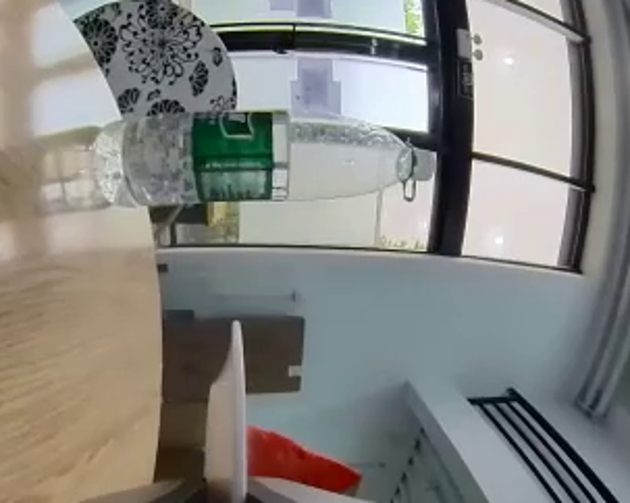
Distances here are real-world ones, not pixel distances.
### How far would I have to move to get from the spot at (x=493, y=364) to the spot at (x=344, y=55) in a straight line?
roughly 2.99 m

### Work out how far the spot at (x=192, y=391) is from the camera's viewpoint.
roughly 2.21 m

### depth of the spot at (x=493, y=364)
roughly 2.86 m

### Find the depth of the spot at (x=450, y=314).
roughly 2.72 m

